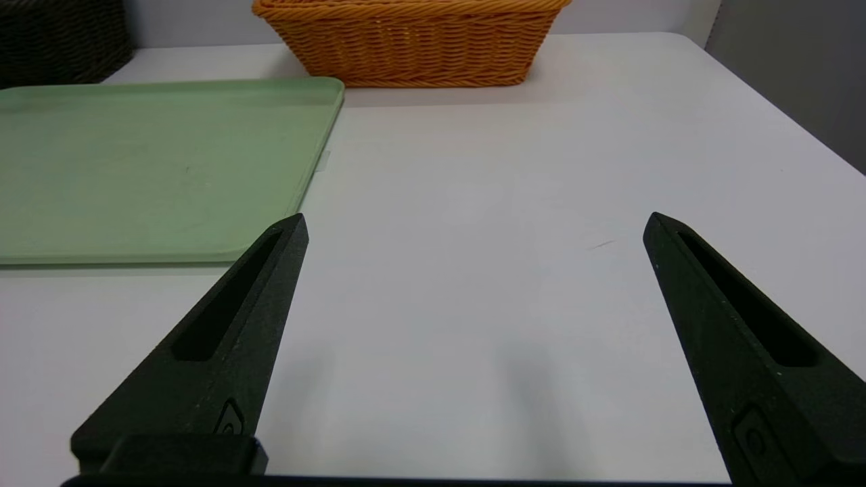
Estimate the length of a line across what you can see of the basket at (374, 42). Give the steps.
Real size ≈ 24.3 cm
Opposite edges: (286, 43), (540, 43)
Apparent size = 540 - 286 = 254 px
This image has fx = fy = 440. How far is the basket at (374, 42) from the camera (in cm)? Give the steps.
Distance = focal length · real size / apparent size = 440 · 24.3 / 254 = 42.1 cm
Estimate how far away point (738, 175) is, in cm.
31.8
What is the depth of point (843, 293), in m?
0.233
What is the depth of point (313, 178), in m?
0.339
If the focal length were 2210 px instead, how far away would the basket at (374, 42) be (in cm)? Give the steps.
Distance = focal length · real size / apparent size = 2210 · 24.3 / 254 = 211.4 cm
